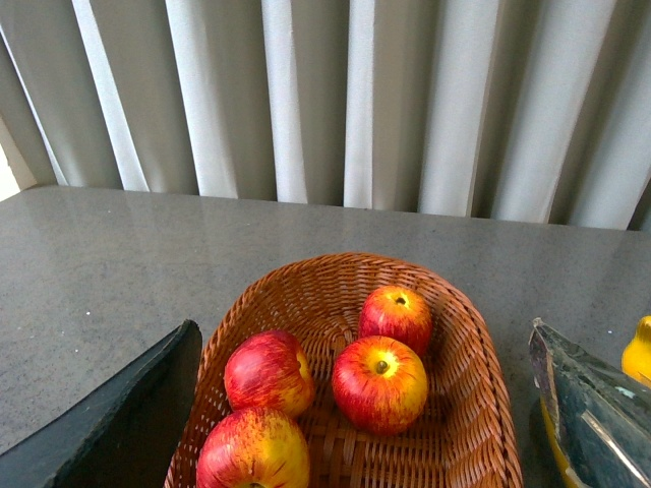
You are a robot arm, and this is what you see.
* **the brown woven wicker basket @ (478, 408) depth:** 0.301 m
* **3D distance between the brown woven wicker basket @ (478, 408) and point (268, 153):** 0.554 m
* **point (104, 211) vs point (268, 376) depth delta:** 0.419 m
* **measured depth of point (268, 153):** 0.721 m
* **point (573, 256) ↔ point (402, 302) distance:** 0.348 m
* **depth at point (402, 302):** 0.376 m
